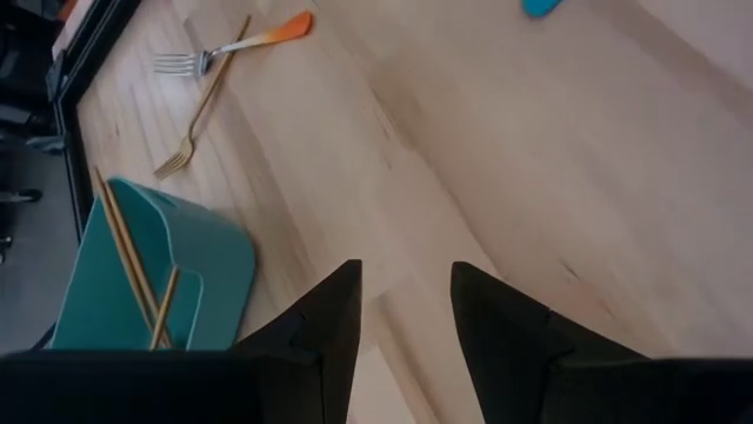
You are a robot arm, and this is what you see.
To extend this photo's scene beyond the gripper, continuing away from the handle seen at (297,27), should I add canvas on the right or left edge? right
Does a push to the left in the image carry the fork seen at (181,65) away from or toward the handle seen at (297,27)? away from
